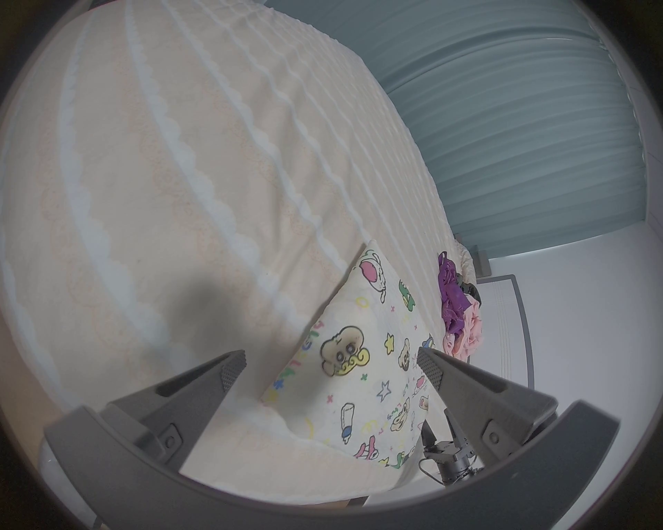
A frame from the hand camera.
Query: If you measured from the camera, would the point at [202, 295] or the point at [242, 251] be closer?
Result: The point at [202, 295]
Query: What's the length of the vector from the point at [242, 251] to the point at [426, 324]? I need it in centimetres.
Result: 40.1 cm
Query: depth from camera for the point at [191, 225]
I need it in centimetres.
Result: 9.4 cm
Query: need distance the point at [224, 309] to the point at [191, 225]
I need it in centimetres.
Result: 5.7 cm
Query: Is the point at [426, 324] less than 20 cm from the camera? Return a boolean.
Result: False
